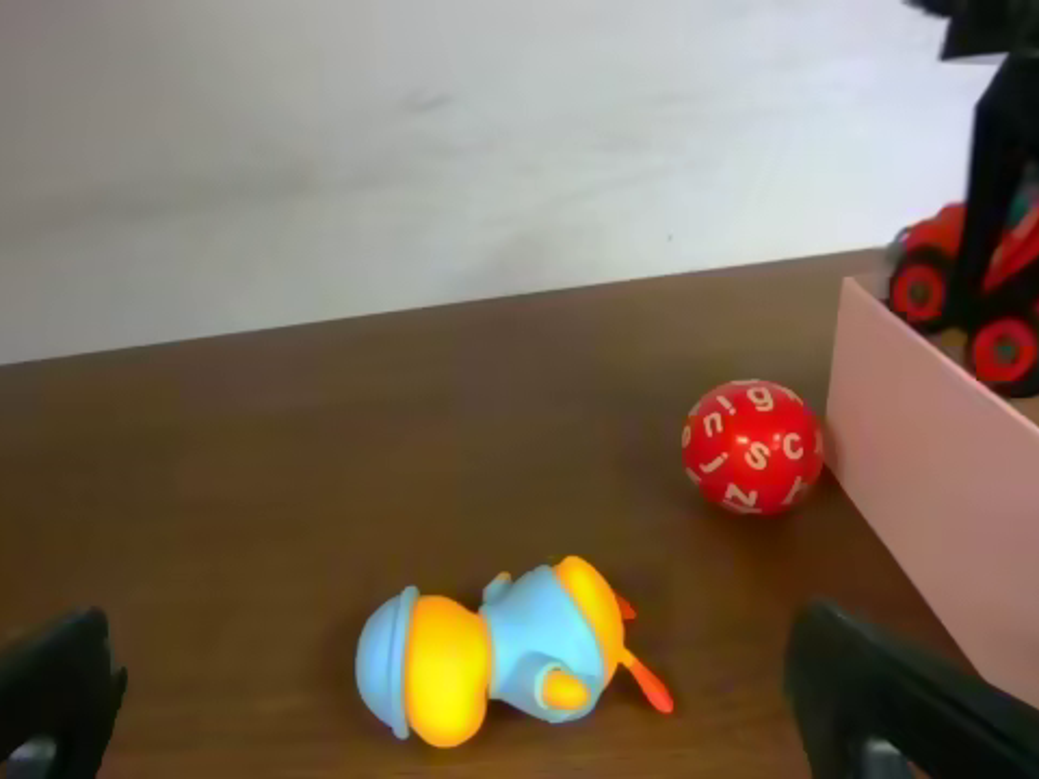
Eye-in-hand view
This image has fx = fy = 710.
### In the camera image, is it false that the red numbered ball isn't on the duck toy's left?
no

### If the arms must not cross, with one working from the image's left and the other from its right, which object goes to the right arm, the duck toy or the red numbered ball?
the red numbered ball

